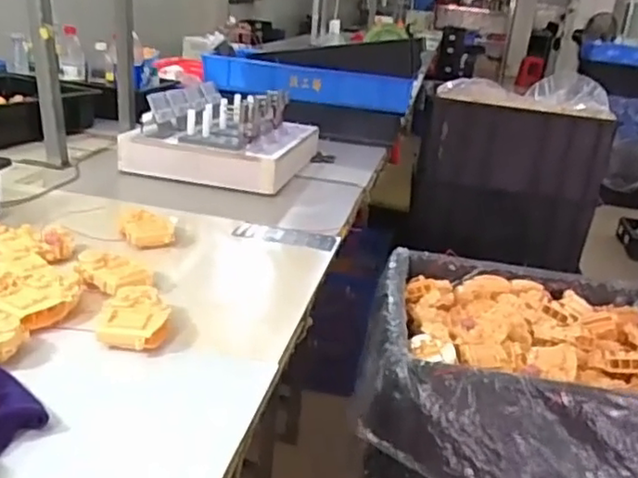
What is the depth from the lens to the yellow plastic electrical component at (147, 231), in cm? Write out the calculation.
Edge pixels: (118, 228), (175, 228)
True size across the line of sight: about 8.3 cm
Size in pixels = 175 - 118 = 57 px
Focal length: about 640 px
Distance from the camera = focal length * true size / size in pixels = 640 * 8.3 / 57 = 93.2 cm
